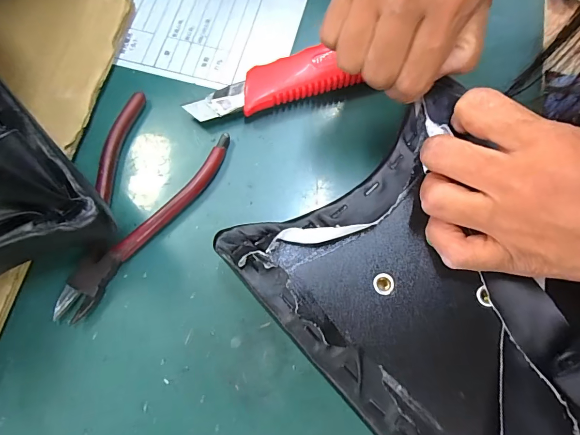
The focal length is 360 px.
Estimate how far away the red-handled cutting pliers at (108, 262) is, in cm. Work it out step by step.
Edges: (228, 134), (55, 320)
True size across the line of sight ≈ 16.8 cm
Apparent size = √((228 − 55)² + (320 − 134)²) = 254 px
Depth = focal length × true size ÷ apparent size = 360 × 16.8 ÷ 254 = 23.8 cm
